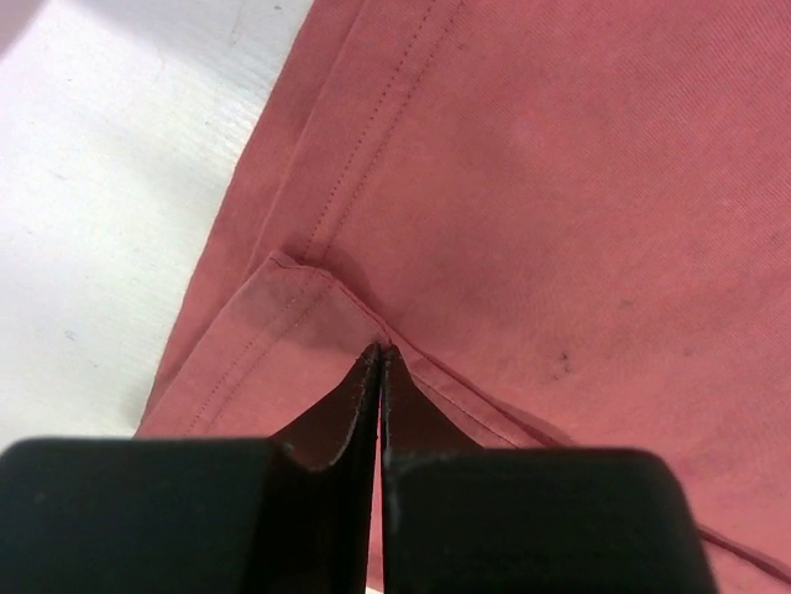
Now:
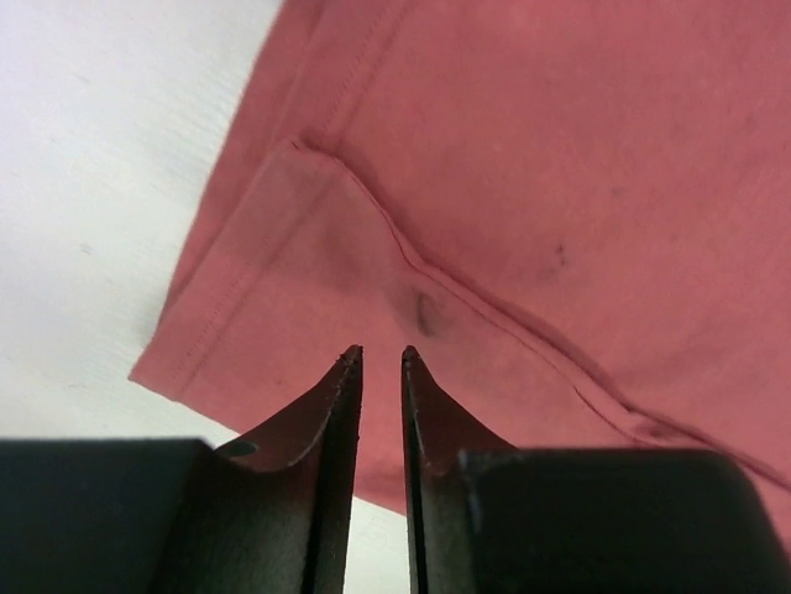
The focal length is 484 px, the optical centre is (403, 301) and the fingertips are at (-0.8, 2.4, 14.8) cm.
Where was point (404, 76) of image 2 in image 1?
[396, 185]
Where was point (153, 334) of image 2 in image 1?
[142, 417]
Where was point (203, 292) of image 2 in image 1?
[190, 387]
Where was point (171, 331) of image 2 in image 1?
[159, 420]
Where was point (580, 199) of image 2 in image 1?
[586, 310]
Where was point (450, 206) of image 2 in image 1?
[446, 311]
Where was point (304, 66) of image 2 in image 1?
[288, 173]
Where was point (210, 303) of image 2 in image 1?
[197, 398]
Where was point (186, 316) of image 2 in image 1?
[173, 407]
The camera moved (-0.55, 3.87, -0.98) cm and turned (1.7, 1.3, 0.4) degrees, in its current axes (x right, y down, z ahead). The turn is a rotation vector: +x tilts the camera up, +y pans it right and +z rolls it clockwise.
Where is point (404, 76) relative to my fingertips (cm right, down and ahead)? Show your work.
Match in image 1: (396, 185)
Lens distortion: small
Without the rotation = (396, 185) rotated by (-1.7, -1.3, -0.4) degrees = (384, 200)
Disparity in y = 200 - 76 = 124 px
Pixels from centre = 200 - 301 = -101 px
Depth = (focal length * move down - pixels from centre * move ahead) / disparity = (484 * 3.87 - (-101) * (-0.98)) / 124 = (1873.08 - 98.98) / 124 = 1774.1 / 124 = 14.3 cm
Right of the camera = (x - centre x) * depth / focal length = (404 - 403) * 14.3 / 484 = 0.0 cm
Down from the camera = (y - centre y) * depth / focal length = (76 - 301) * 14.3 / 484 = -6.6 cm
Offset = (right, down, depth) - fingertips = (0.0, -6.6, 14.3) - (-0.8, 2.4, 14.8) = (0.8, -9.0, -0.5) cm
Between the fingers? no
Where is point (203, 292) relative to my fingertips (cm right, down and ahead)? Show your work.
Match in image 1: (190, 387)
Lens distortion: small
Without the rotation = (190, 387) rotated by (-1.7, -1.3, -0.4) degrees = (176, 404)
Disparity in y = 404 - 292 = 112 px
Pixels from centre = 404 - 301 = 103 px
Depth = (focal length * move down - pixels from centre * move ahead) / disparity = (484 * 3.87 - 103 * (-0.98)) / 112 = (1873.08 - (-100.94)) / 112 = 1974.02 / 112 = 17.6 cm
Right of the camera = (x - centre x) * depth / focal length = (203 - 403) * 17.6 / 484 = -7.3 cm
Down from the camera = (y - centre y) * depth / focal length = (292 - 301) * 17.6 / 484 = -0.3 cm
Offset = (right, down, depth) - fingertips = (-7.3, -0.3, 17.6) - (-0.8, 2.4, 14.8) = (-6.5, -2.7, 2.8) cm
Between the fingers? no
